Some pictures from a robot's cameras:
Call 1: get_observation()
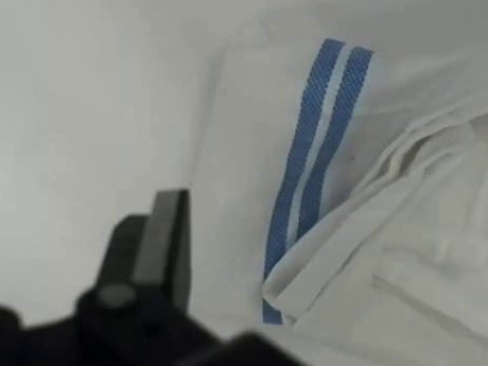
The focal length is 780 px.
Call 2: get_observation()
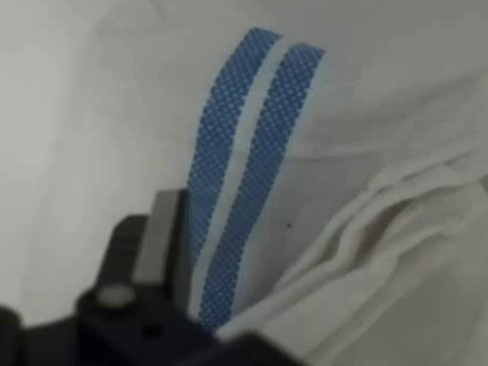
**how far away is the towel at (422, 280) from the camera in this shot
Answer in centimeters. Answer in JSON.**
{"answer_cm": 23.1}

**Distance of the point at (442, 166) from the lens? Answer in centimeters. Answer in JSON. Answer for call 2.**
{"answer_cm": 22.4}

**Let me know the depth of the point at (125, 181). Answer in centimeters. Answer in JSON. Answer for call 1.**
{"answer_cm": 41.8}

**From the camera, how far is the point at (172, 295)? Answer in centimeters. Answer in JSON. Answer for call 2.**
{"answer_cm": 12.6}

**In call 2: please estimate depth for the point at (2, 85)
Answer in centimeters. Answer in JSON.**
{"answer_cm": 25.4}

